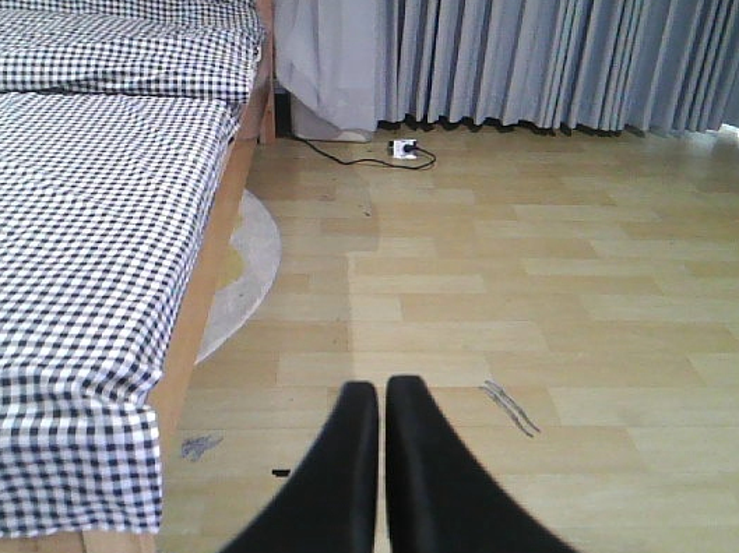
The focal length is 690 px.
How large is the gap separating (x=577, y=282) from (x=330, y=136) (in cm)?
127.1

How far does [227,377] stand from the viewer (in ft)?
5.092

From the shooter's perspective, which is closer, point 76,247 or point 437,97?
point 76,247

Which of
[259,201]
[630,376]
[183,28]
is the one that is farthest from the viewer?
[259,201]

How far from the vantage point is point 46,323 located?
2.869ft

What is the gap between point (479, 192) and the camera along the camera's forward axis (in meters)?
2.468

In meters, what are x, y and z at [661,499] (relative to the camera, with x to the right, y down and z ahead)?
(0.550, 0.419, 1.324)

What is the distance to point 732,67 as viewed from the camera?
2923 millimetres

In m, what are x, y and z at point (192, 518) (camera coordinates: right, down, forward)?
(-0.307, 0.420, 1.228)

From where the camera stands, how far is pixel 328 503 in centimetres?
8.0

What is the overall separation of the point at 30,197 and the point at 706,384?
146.6 cm

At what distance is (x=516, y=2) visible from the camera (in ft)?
9.030

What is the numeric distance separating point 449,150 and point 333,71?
56.2 cm

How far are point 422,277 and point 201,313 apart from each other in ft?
2.753

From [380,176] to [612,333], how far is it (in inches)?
43.17

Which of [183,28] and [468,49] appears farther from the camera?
[468,49]

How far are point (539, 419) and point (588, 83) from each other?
1.898 metres

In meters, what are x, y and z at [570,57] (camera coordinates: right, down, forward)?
(0.832, -0.905, 2.843)

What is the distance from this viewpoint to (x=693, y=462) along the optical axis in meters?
1.407

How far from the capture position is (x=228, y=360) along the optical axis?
5.253ft

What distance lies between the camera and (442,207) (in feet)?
7.711

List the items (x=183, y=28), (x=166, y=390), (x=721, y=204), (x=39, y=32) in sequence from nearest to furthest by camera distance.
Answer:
(x=166, y=390)
(x=39, y=32)
(x=183, y=28)
(x=721, y=204)

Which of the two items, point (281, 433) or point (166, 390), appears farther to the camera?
point (281, 433)
